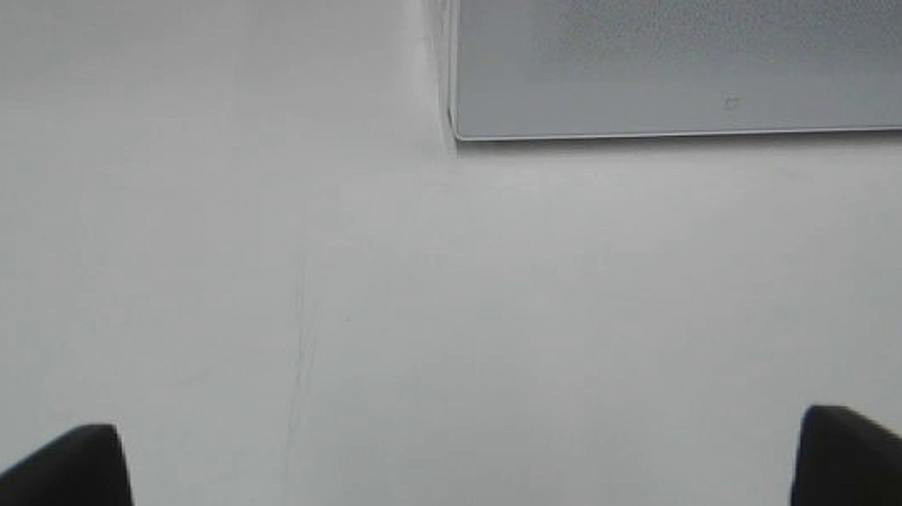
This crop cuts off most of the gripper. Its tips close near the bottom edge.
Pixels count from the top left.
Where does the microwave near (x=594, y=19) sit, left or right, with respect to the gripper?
My answer: right.
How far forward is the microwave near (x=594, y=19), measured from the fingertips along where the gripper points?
That'd be 16.3 in.
